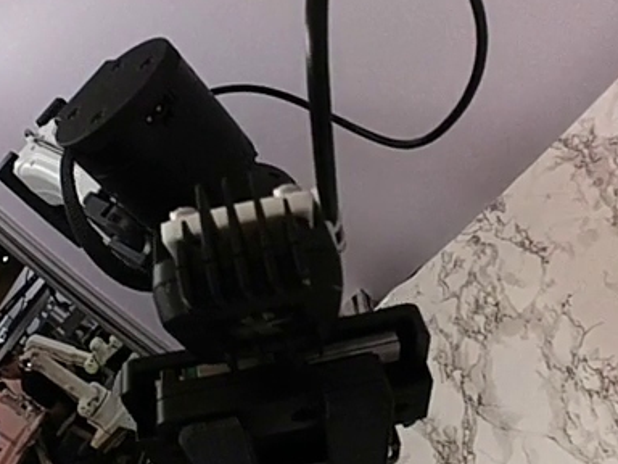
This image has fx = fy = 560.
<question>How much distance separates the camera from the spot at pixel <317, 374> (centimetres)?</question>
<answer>Somewhere near 16.4 centimetres.</answer>
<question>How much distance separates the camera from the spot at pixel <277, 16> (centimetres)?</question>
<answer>Somewhere near 66.6 centimetres.</answer>
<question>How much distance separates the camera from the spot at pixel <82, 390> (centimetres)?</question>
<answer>Somewhere near 132.4 centimetres.</answer>
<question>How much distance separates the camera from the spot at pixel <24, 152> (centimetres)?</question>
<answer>Somewhere near 40.8 centimetres.</answer>
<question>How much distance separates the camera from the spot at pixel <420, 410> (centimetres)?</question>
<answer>Somewhere near 19.7 centimetres.</answer>
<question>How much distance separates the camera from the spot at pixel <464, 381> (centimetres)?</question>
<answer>Somewhere near 49.5 centimetres.</answer>
